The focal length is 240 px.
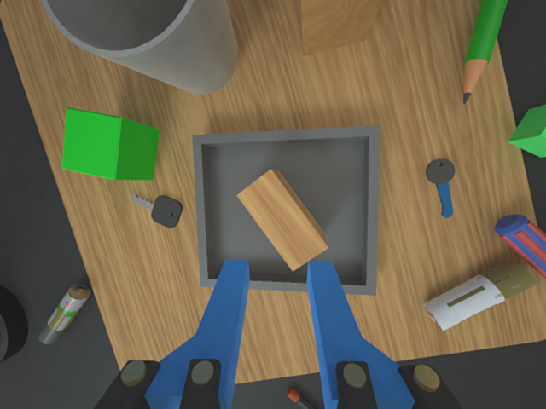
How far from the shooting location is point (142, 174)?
0.670 feet

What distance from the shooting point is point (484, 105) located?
0.576 ft

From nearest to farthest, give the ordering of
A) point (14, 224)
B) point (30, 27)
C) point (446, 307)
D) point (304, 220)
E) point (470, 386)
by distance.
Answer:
1. point (304, 220)
2. point (446, 307)
3. point (470, 386)
4. point (30, 27)
5. point (14, 224)

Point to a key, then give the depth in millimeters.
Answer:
(442, 182), 183 millimeters

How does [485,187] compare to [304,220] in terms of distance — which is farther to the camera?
[485,187]

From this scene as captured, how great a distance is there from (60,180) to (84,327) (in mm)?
156

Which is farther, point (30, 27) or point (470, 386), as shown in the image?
point (30, 27)

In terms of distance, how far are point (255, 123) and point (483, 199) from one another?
0.621 ft

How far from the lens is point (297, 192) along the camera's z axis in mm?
200

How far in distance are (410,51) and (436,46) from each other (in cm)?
1.8

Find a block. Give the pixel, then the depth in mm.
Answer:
[284, 219], 159 mm

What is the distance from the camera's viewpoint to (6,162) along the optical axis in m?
0.245

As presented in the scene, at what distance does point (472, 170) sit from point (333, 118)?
0.371ft

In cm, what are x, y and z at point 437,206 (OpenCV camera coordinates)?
(13.0, 0.2, 18.8)

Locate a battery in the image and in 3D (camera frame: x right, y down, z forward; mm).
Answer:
(479,294), at (150, 65, 172)

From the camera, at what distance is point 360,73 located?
0.610 feet

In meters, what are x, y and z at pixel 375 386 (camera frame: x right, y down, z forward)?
(0.022, 0.039, 0.051)

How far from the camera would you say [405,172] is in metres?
0.188

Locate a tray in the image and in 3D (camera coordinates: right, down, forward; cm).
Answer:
[317,180], at (3.7, -2.0, 19.6)

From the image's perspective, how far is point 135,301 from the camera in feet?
0.780

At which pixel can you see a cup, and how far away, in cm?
(170, 56), 12.7 cm

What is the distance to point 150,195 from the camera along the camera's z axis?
0.223m
